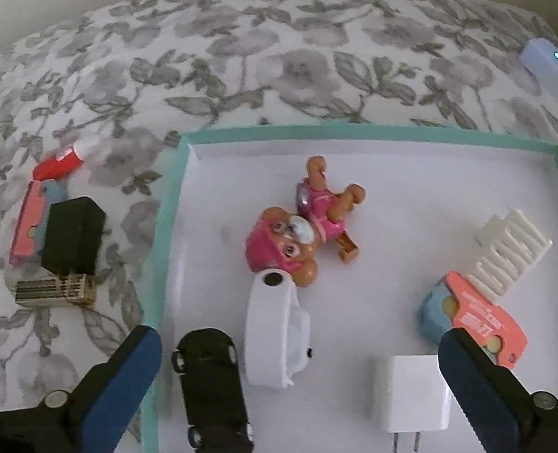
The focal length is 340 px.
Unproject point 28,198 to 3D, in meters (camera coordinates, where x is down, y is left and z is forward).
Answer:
(-0.026, 0.234, 0.247)

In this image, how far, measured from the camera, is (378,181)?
0.224 m

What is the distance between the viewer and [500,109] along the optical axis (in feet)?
0.799

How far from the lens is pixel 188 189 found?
0.760 ft

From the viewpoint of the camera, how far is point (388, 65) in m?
0.271

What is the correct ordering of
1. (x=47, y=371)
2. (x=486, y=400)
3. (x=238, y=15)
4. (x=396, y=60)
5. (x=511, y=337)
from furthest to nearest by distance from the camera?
(x=238, y=15) → (x=396, y=60) → (x=47, y=371) → (x=511, y=337) → (x=486, y=400)

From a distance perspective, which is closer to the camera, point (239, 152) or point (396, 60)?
point (239, 152)

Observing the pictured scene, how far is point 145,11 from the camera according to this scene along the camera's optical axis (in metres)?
0.365

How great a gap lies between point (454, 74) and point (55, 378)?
1.415 feet

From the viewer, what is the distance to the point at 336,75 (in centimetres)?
27.1

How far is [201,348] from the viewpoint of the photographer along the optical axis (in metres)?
0.171

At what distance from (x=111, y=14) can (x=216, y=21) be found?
0.208 m

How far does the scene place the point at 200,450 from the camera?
0.148 meters

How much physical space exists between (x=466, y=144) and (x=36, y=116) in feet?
1.466

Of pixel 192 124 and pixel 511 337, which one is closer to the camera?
pixel 511 337

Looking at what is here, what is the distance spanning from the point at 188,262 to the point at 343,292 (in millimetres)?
103

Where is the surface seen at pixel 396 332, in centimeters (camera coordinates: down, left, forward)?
(6.4, -7.0, 18.5)
